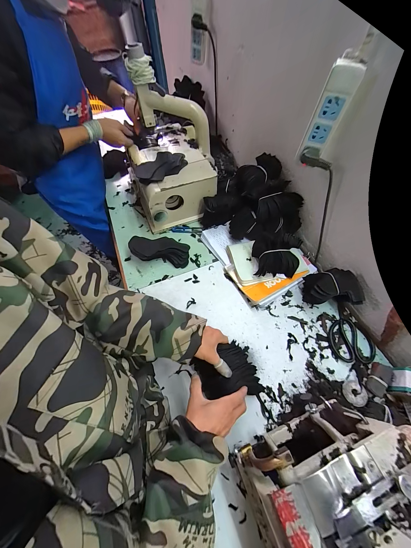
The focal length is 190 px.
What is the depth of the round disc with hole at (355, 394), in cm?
42.6
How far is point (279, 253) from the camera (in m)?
0.487
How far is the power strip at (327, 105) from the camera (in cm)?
37.6
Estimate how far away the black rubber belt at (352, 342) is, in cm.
48.1
